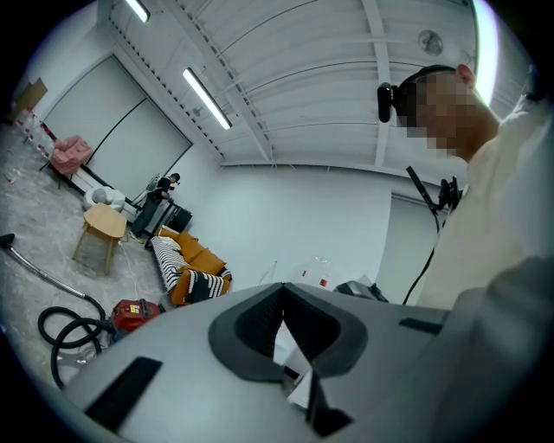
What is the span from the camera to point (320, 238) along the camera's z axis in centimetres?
152.2

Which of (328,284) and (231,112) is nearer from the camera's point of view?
(328,284)

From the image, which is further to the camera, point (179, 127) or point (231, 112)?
point (179, 127)

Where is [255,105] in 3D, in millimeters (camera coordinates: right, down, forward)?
(-371, -1794, 1654)

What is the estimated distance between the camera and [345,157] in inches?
69.13

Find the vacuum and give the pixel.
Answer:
[134, 313]

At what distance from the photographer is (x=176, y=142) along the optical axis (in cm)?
253.1

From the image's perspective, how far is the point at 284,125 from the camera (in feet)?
5.964

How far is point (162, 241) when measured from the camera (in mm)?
1783

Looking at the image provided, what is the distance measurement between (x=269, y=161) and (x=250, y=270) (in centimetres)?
201.7

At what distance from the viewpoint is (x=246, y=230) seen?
2045 millimetres

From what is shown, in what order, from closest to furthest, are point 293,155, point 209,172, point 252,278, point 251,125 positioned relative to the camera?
point 252,278 < point 251,125 < point 293,155 < point 209,172

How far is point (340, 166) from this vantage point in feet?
5.861

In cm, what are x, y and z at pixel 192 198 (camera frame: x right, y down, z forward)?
(-231.6, -58.0, 310.7)

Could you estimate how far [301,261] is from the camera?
1477mm

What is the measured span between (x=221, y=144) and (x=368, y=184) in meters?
3.385

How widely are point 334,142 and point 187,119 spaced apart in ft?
11.341

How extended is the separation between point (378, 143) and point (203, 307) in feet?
6.260
